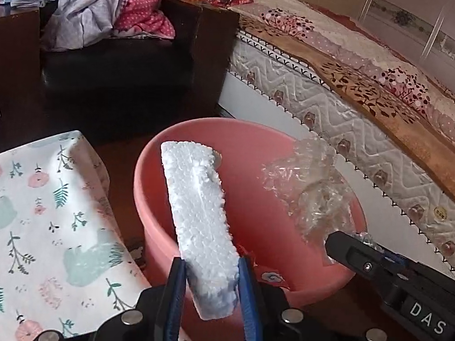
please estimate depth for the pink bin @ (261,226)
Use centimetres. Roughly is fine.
40
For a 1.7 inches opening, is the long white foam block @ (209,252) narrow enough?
yes
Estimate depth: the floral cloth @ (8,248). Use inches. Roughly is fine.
7
